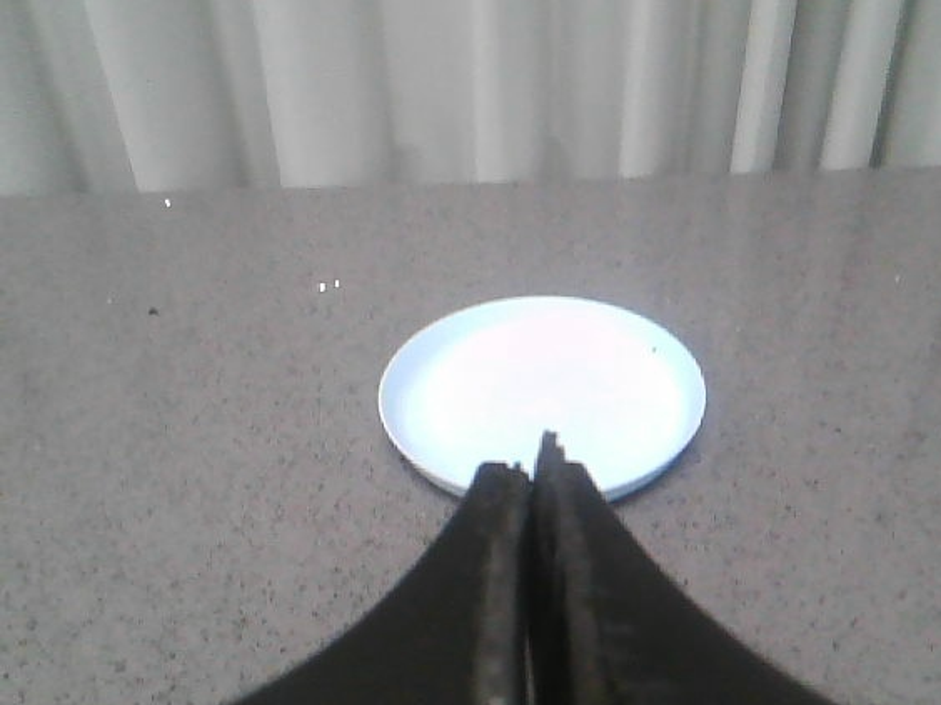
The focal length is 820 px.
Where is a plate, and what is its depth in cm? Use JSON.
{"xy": [503, 372], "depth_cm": 50.9}
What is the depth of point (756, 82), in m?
0.712
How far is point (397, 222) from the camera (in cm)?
69.1
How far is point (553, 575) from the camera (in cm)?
9.4
